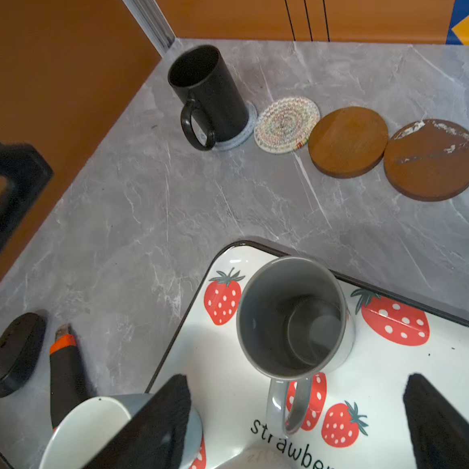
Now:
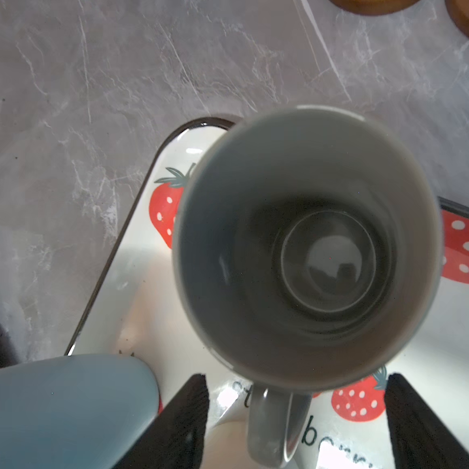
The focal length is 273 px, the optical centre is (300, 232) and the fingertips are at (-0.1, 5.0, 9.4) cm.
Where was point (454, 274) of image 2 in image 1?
[397, 339]
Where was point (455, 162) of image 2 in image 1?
[395, 266]
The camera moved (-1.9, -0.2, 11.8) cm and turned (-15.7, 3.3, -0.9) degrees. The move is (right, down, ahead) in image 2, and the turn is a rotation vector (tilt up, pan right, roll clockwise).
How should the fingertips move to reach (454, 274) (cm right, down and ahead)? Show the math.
In image 1: (397, 339)
Lens distortion: small
With the camera's turn undone = (397, 339) rotated by (15.7, -3.3, 0.9) degrees = (373, 259)
Shift in x = 373 − 454 = -81 px
Pixels from centre = 373 − 300 = 73 px
Depth = (focal length × move right − pixels from centre × move ahead) / shift = (273 × (-1.9) − 73 × 11.8) / (-81) = (-518.7 − 861.4) / (-81) = -1380.1 / (-81) = 17.0 cm
Right of the camera = (x − centre x) × depth / focal length = (454 − 300) × 17.0 / 273 = 9.6 cm
Down from the camera = (y − centre y) × depth / focal length = (274 − 232) × 17.0 / 273 = 2.6 cm
Offset = (right, down, depth) − fingertips = (9.6, 2.6, 17.0) − (-0.1, 5.0, 9.4) = (9.7, -2.4, 7.6) cm
Between the fingers? no
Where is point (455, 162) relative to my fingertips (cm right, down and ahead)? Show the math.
In image 1: (395, 266)
Lens distortion: small
With the camera's turn undone = (395, 266) rotated by (15.7, -3.3, 0.9) degrees = (378, 192)
Shift in x = 378 − 455 = -77 px
Pixels from centre = 378 − 300 = 78 px
Depth = (focal length × move right − pixels from centre × move ahead) / shift = (273 × (-1.9) − 78 × 11.8) / (-77) = (-518.7 − 920.4) / (-77) = -1439.1 / (-77) = 18.7 cm
Right of the camera ≈ 10.6 cm
Down from the camera ≈ -4.5 cm
Offset = (right, down, depth) − fingertips = (10.6, -4.5, 18.7) − (-0.1, 5.0, 9.4) = (10.7, -9.5, 9.3) cm
Between the fingers? no
